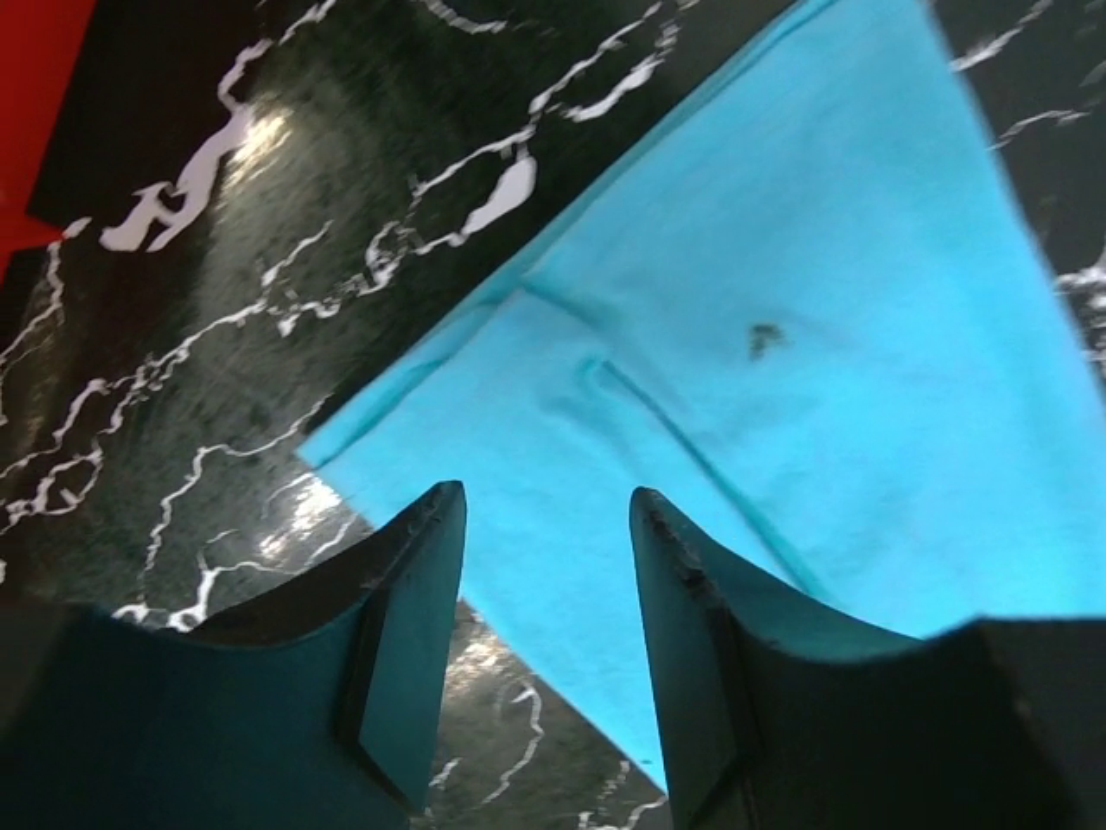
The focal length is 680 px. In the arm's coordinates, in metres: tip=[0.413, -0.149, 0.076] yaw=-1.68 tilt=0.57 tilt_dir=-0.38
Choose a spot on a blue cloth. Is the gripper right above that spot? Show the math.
Blue cloth: pixel (792, 324)
Where the gripper would land: (515, 422)
Error right in the image ≈ 0.084 m
Error up in the image ≈ 0.030 m
Image right, in the arm's axes = (cos(yaw), sin(yaw)) = (cos(-1.68), sin(-1.68)) = (-0.109, -0.994)
Image up, in the arm's axes = (-sin(yaw), cos(yaw)) = (0.994, -0.109)
Move = error right · image right + error up · image up = 0.084 · (-0.109, -0.994) + 0.030 · (0.994, -0.109) = (0.021, -0.087) m
Goal = tip + move = (0.413, -0.149) + (0.021, -0.087) = (0.434, -0.236) m
Distance to move = √(0.021² + (-0.087)²) = 0.089 m
Lined up (within 0.02 m)? 0.089 ≥ 0.02, so no
